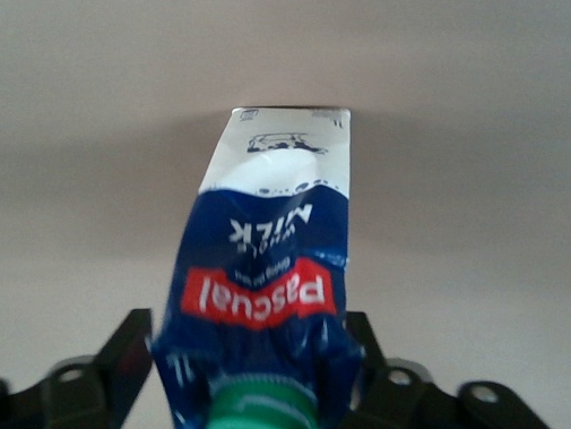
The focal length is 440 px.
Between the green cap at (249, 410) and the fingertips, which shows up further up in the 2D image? The fingertips.
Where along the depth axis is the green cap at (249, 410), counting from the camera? About 118mm.
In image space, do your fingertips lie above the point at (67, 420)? Yes.
